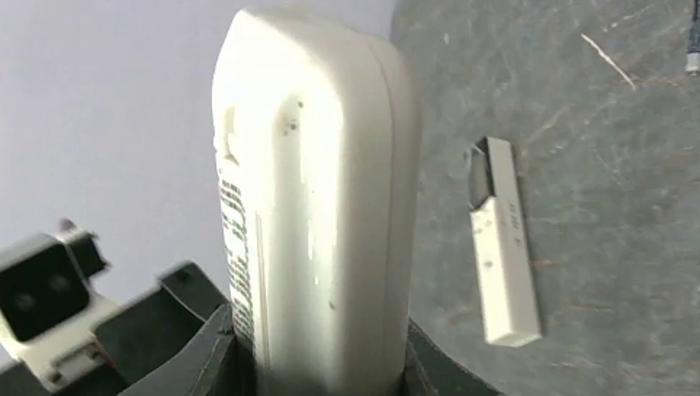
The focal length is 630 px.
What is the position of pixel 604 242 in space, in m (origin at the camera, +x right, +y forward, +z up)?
(0.149, 0.373, -0.027)

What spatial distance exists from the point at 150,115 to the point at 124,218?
4.70 inches

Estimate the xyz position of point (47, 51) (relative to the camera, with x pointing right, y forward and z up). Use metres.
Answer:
(-0.322, 0.663, 0.155)

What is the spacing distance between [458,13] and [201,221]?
35.9cm

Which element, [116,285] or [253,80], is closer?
[253,80]

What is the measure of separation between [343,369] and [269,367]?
1.5 cm

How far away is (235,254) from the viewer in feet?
0.346

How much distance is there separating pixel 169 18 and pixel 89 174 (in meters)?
0.196

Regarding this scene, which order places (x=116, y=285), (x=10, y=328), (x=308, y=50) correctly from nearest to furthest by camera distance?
(x=308, y=50) → (x=10, y=328) → (x=116, y=285)

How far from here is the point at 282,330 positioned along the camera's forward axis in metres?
0.097

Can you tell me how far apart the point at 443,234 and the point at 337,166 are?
1.567 ft

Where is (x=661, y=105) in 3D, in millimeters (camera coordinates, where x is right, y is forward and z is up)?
(170, 354, 50)

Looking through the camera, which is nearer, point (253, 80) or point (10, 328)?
point (253, 80)

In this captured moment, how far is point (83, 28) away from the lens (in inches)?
26.56

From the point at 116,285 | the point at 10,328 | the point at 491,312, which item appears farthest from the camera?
the point at 116,285

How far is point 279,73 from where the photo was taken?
86mm

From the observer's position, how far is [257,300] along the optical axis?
99 millimetres

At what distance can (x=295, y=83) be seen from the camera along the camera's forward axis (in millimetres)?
84

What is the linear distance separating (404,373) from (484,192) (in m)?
0.368

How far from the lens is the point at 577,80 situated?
425mm

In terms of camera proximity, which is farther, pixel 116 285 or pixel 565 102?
pixel 116 285

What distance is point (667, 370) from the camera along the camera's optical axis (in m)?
0.318

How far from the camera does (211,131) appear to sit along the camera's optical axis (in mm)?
724
